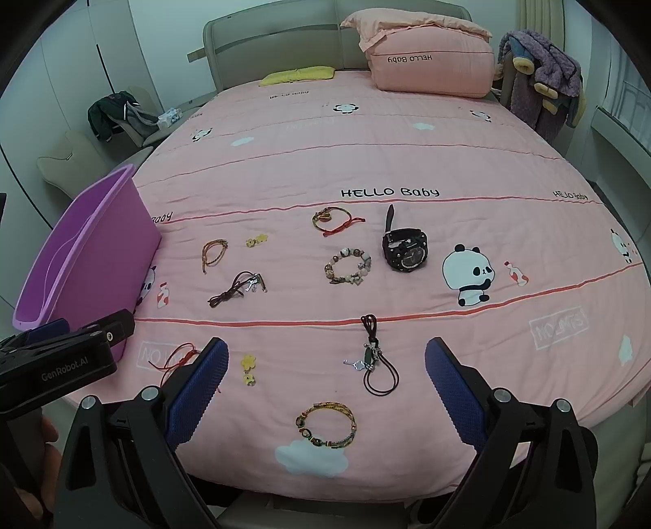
(1) Tell me how far into the scene the spot at (304, 463) sits, measured from the camera. A rough figure will do. Say it as you would aloud.
Solution: Twenty-two centimetres.
(2) Looking at this photo, what's the depth of the spot at (263, 324)? A rough figure will do. Say it as you would aloud.
Solution: Thirty-two centimetres.
(3) How far does the spot at (139, 318) lie from the point of view of this shot? A rough figure will do. Say it as you would aloud.
Solution: Thirty-five centimetres.
(4) Pick the nearer of the spot at (388, 153) and the spot at (268, 428).
Solution: The spot at (268, 428).
